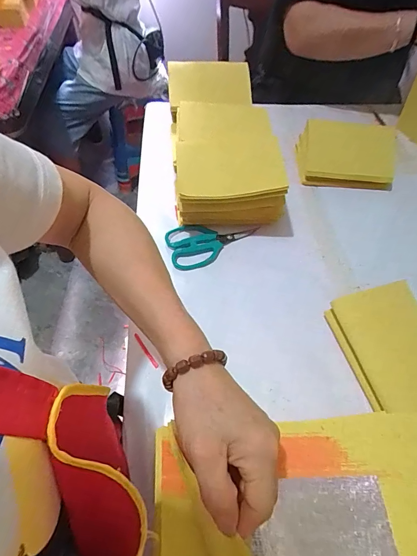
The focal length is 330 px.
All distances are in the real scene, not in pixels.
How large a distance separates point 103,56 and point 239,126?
1.07 metres

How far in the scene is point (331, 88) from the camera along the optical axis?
2.686 ft

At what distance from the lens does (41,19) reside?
1323 millimetres

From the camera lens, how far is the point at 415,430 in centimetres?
27.6

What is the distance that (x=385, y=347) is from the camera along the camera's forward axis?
0.40 m

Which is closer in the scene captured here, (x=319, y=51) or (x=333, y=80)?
(x=319, y=51)

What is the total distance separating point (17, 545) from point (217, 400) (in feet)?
0.39

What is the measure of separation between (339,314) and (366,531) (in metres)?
0.25

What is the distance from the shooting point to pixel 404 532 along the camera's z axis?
0.798 ft

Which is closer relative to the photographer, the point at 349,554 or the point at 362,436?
the point at 349,554

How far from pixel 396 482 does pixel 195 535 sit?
159mm

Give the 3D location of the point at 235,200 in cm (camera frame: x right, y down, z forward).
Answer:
(4.0, -11.3, 49.0)

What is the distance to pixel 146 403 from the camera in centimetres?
39.9

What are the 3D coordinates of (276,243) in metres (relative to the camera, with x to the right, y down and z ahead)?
(0.113, -0.056, 0.553)

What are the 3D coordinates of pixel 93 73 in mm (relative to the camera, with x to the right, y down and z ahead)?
(-468, -837, 1365)

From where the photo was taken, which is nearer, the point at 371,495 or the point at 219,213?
the point at 371,495

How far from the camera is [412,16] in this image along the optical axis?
636 mm

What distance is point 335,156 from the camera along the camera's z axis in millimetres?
609

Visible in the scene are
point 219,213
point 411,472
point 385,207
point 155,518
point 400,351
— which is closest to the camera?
point 155,518

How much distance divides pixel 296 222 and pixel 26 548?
0.62 metres

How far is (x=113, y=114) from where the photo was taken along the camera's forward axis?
5.859 ft

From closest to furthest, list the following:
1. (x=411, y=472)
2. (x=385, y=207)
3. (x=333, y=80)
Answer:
(x=411, y=472) < (x=385, y=207) < (x=333, y=80)

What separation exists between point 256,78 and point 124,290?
37.03 inches
